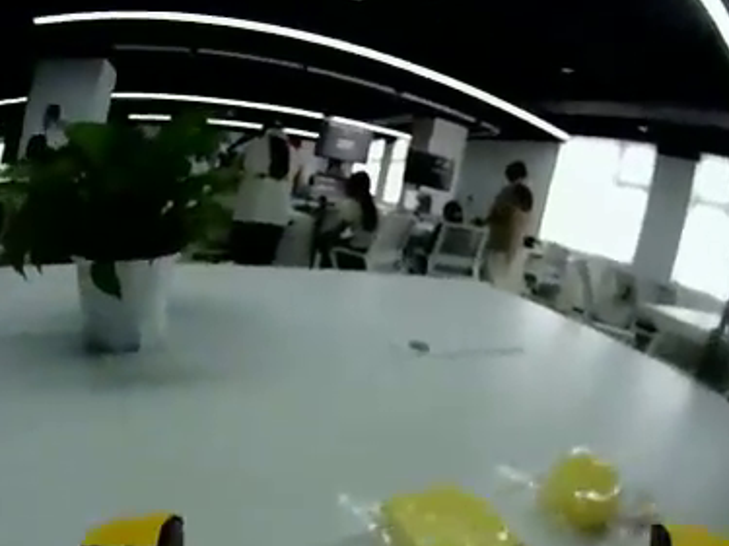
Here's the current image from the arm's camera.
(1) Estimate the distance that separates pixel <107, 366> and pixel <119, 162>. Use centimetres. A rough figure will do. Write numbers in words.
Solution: Twenty-five centimetres
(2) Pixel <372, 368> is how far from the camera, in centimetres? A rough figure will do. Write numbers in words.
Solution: Fifty-eight centimetres
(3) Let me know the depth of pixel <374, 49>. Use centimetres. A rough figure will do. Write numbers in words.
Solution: Three hundred eighty centimetres
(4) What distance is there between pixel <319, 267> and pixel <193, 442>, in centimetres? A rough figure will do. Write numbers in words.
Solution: Two hundred ninety-eight centimetres
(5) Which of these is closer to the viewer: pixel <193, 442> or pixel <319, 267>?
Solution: Pixel <193, 442>
